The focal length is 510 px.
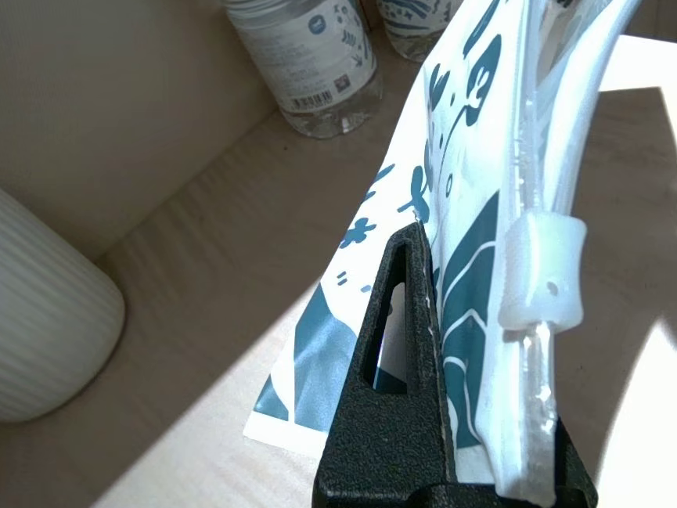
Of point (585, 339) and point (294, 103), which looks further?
point (294, 103)

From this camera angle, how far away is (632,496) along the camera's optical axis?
158 mm

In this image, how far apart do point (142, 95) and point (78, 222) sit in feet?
0.288

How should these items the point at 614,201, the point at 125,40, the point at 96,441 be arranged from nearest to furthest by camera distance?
the point at 614,201
the point at 96,441
the point at 125,40

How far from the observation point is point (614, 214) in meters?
0.220

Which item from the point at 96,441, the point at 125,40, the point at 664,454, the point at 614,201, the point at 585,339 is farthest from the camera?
the point at 125,40

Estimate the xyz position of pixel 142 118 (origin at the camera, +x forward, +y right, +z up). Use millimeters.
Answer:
(325, -120, 84)

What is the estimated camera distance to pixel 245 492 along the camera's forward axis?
0.684ft

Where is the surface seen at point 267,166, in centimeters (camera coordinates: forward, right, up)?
(34.0, -4.6, 5.7)

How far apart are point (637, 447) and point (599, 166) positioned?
0.442 feet

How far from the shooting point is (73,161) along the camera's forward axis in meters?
0.312

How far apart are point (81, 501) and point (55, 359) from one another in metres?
0.067

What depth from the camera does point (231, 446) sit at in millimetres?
224

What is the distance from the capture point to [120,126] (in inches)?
12.58

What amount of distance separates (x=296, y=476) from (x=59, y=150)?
228 millimetres

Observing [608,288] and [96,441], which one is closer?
[608,288]

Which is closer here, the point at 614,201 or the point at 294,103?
the point at 614,201

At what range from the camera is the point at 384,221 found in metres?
0.137

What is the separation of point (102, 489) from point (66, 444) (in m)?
0.038

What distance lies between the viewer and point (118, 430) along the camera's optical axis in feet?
0.828

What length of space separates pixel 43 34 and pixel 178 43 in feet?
0.232

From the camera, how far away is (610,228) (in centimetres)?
21.7

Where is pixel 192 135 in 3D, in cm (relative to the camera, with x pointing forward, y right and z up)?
(35.0, -9.7, 7.9)
